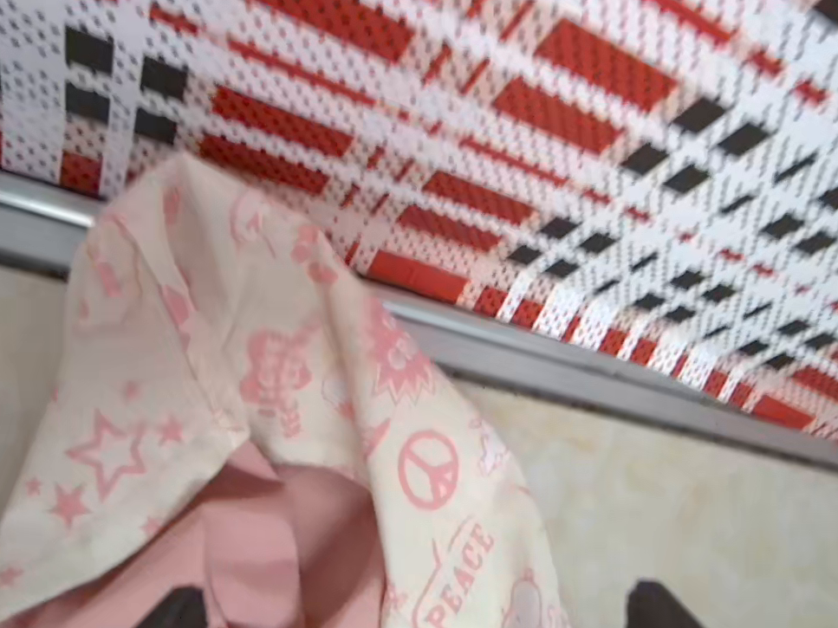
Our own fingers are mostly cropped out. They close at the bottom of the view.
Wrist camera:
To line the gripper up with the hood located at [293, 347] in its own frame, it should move 5.3 cm to the left and 5.3 cm down.
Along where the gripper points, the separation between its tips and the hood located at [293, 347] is 15.8 cm.
